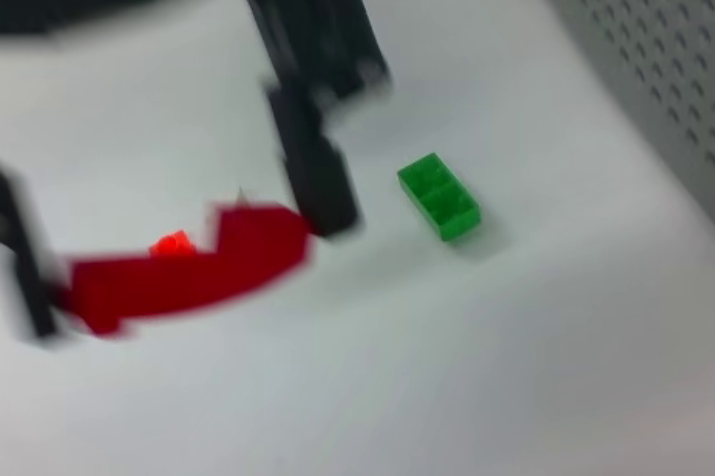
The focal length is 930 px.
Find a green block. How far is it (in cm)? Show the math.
Location: (437, 193)
Endpoints: (414, 163), (467, 231)
Size in the image = sqrt((467 - 414)**2 + (231 - 163)**2) = 86 px
True size ~ 3.2 cm
Distance = focal length * true size / size in the image = 930 * 3.2 / 86 = 34.6 cm
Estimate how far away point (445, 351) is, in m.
0.303
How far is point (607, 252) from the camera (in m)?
0.307
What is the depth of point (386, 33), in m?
0.400
